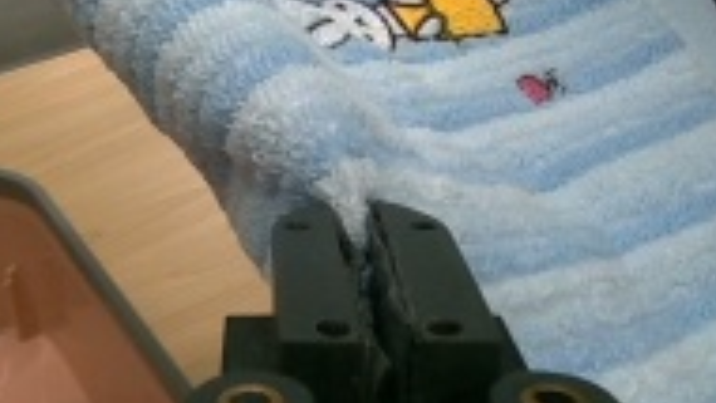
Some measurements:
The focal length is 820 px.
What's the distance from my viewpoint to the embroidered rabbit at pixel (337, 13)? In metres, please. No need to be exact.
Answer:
0.18 metres.
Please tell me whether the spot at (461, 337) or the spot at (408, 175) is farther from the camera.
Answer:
The spot at (408, 175).
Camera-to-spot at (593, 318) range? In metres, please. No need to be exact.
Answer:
0.16 metres.
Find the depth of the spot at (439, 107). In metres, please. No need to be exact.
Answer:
0.18 metres.
